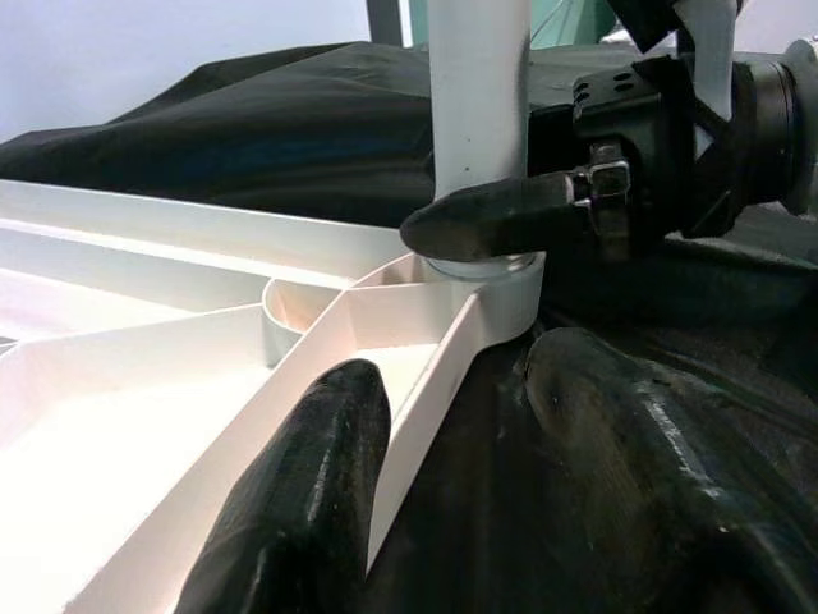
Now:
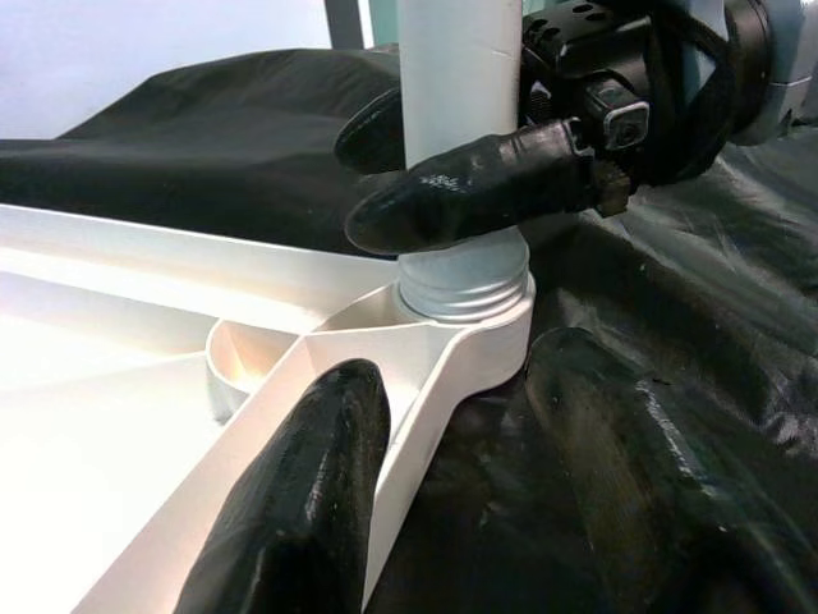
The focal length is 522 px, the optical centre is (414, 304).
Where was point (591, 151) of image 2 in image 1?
moved
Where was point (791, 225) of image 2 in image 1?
out of view
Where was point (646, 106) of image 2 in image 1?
moved
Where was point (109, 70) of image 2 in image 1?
[159, 59]
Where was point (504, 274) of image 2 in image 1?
moved
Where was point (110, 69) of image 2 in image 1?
[160, 58]
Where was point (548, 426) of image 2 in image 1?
on the gripper
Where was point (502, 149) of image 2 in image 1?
moved
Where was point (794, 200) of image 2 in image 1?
out of view
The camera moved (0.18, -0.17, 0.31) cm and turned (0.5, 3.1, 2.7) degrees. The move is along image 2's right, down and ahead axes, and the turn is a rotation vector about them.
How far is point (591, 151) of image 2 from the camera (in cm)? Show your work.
Same point in image 1: it moved, so can't triangulate
Depth by eye ≈ 14.9 cm
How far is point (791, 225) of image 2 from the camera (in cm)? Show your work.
Same point in image 1: out of view, so can't triangulate
Depth by eye ≈ 26.7 cm
